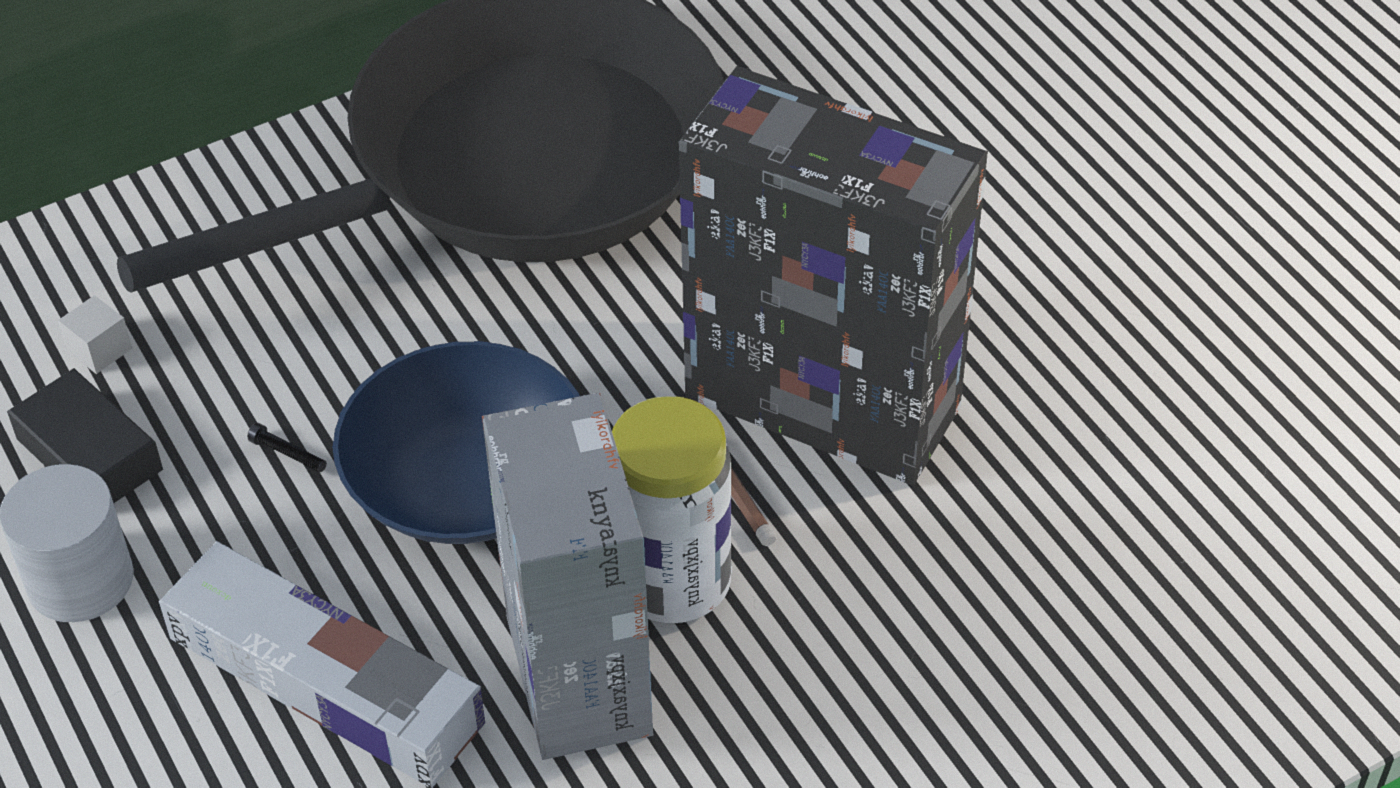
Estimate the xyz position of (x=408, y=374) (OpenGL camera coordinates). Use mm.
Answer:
(-169, 11, -1408)

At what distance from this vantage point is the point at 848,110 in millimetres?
1292

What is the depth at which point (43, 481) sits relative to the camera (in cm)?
131.6

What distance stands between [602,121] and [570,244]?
0.454 feet

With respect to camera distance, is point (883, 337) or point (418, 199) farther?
point (418, 199)

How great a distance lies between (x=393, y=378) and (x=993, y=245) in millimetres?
386

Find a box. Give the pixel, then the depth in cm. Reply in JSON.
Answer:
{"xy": [324, 663], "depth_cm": 127.1}

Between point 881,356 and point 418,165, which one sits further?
point 418,165

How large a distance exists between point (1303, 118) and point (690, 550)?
56.9cm

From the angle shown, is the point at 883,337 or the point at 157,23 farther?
the point at 157,23

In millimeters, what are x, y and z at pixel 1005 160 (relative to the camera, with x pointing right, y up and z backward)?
(197, 150, -1564)

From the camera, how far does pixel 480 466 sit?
1398 mm

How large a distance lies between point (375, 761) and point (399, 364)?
24.6cm

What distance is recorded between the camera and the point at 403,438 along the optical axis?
1406 mm

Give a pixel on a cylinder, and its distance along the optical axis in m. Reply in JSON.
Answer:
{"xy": [67, 542], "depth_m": 1.288}

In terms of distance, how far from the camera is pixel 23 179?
180.8 cm

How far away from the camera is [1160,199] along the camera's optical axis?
1.539 meters

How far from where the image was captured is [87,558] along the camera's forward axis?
1301mm

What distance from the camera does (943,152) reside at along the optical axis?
1.270 metres
